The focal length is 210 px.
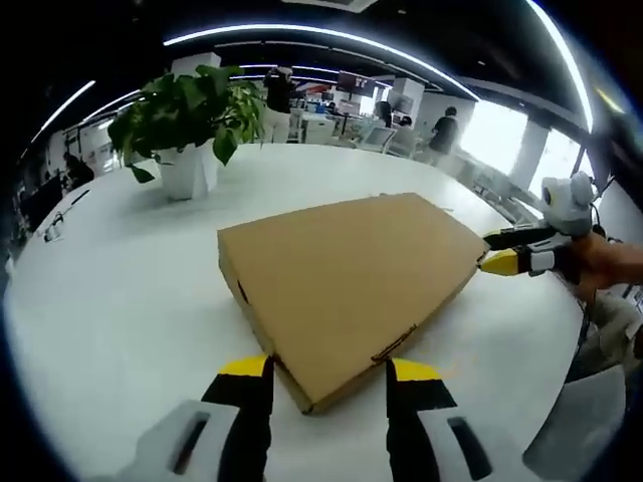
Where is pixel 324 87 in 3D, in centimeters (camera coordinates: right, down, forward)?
(-18.7, -463.0, 424.8)

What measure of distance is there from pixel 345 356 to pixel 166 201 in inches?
19.82

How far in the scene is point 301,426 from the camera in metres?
0.139

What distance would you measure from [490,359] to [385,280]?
223mm

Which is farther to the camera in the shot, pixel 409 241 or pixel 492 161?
pixel 492 161

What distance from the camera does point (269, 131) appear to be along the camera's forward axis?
7.784ft

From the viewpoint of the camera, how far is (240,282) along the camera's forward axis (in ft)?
0.401

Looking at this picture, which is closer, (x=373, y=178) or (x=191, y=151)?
(x=191, y=151)

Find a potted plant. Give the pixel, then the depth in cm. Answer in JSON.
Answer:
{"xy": [186, 126], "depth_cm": 24.1}

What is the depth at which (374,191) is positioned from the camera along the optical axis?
1.753 ft

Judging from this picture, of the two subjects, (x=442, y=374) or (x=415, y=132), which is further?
(x=415, y=132)

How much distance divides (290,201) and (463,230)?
325mm

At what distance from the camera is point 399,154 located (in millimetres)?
2817

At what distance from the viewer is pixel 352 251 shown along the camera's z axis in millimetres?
159

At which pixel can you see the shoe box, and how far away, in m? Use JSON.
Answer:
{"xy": [347, 286], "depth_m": 0.133}

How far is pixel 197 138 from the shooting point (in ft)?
0.928

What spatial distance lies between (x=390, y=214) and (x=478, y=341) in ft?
0.703

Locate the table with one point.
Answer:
(121, 301)

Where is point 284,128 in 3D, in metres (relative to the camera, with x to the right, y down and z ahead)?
(-0.565, -1.630, 2.177)

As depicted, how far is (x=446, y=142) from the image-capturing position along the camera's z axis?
2.479 m
